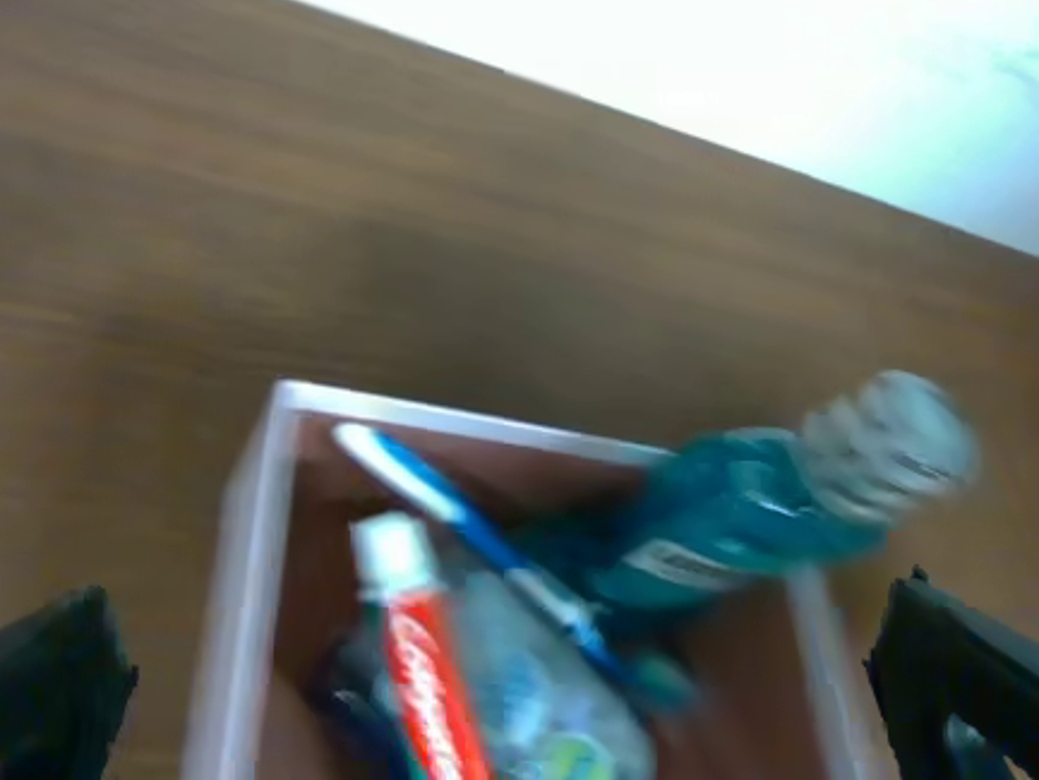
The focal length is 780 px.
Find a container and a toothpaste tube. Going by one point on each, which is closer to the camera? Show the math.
Container: at (773, 728), depth ~ 27.4 cm
Toothpaste tube: at (394, 555), depth ~ 21.1 cm
Comparison: 21.1 < 27.4
Answer: toothpaste tube
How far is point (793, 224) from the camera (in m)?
0.557
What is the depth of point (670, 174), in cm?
52.0
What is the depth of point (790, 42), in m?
0.488
